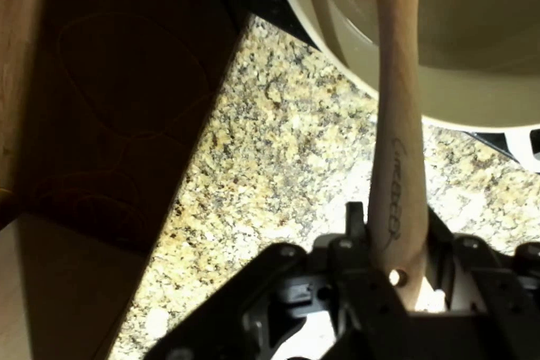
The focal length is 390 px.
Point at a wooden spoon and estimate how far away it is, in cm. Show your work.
Location: (398, 207)
Opposite edges: (374, 154), (423, 154)
Size in pixels = 423 − 374 = 49 px
True size ≈ 1.8 cm
Distance from the camera = focal length × true size ÷ size in pixels = 390 × 1.8 ÷ 49 = 14.3 cm
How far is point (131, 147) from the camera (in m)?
1.337
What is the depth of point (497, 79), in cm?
26.8
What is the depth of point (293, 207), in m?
0.448
